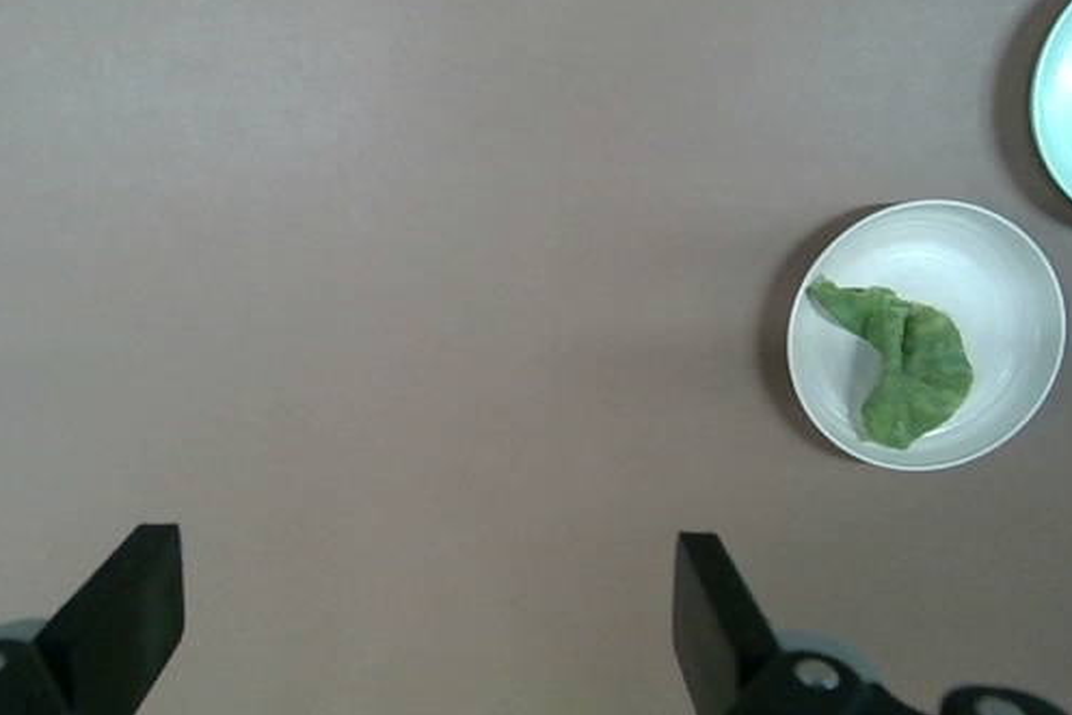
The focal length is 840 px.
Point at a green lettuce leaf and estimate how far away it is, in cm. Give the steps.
Pixel: (930, 376)
Edges: (873, 288), (931, 430)
Size in the image = √((931 − 873)² + (430 − 288)²) = 153 px
True size ≈ 11.7 cm
Depth = focal length × true size ÷ size in the image = 840 × 11.7 ÷ 153 = 64.2 cm
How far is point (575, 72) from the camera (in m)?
0.601
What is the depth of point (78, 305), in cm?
63.1
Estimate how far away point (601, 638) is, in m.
0.658
